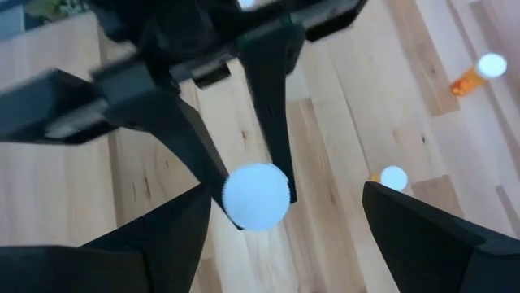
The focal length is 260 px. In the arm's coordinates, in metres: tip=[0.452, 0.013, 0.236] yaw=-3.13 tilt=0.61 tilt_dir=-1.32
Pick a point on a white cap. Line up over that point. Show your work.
White cap: pixel (255, 192)
Where the gripper would land: (286, 194)
Error right in the image ≈ -0.011 m
Error up in the image ≈ 0.000 m
Image right, in the arm's axes = (cos(yaw), sin(yaw)) = (cos(-3.13), sin(-3.13)) = (-1.000, -0.012)
Image up, in the arm's axes = (-sin(yaw), cos(yaw)) = (0.012, -1.000)
Move = error right × image right + error up × image up = -0.011 × (-1.000, -0.012) + 0.000 × (0.012, -1.000) = (0.011, 0.000) m
New position = tip + move = (0.452, 0.013) + (0.011, 0.000) = (0.463, 0.013) m
Length of the move = √(0.011² + 0.000²) = 0.011 m
Lined up already (within 0.02 m)? 0.011 < 0.02, so yes
